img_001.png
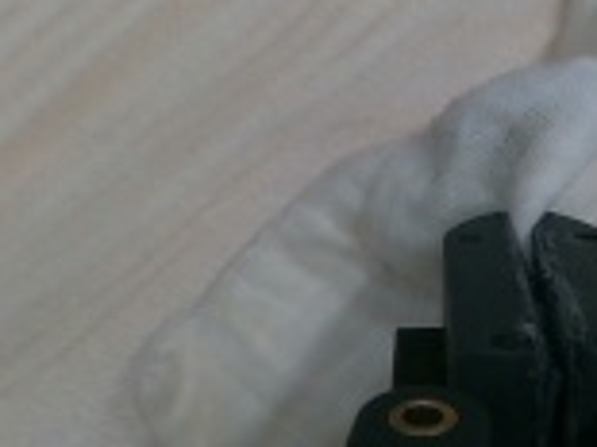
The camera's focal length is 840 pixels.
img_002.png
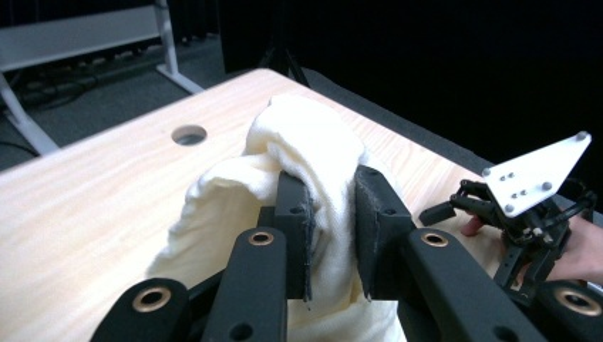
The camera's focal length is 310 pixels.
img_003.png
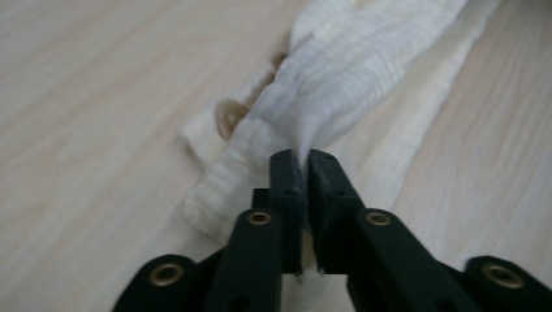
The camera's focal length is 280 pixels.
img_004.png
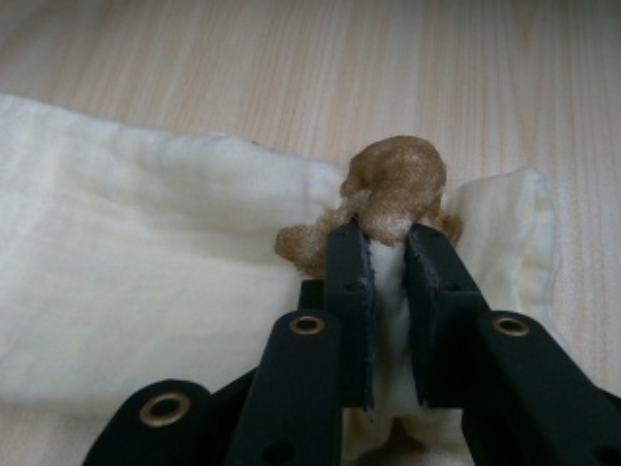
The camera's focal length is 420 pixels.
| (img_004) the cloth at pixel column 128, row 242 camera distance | 12.2 centimeters |
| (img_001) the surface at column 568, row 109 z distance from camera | 9.1 centimeters |
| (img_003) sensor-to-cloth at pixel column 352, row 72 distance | 13.1 centimeters |
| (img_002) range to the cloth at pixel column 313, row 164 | 9.4 centimeters |
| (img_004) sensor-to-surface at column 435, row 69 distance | 14.9 centimeters |
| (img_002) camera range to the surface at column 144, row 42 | 194.2 centimeters |
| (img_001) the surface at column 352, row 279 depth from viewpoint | 9.6 centimeters |
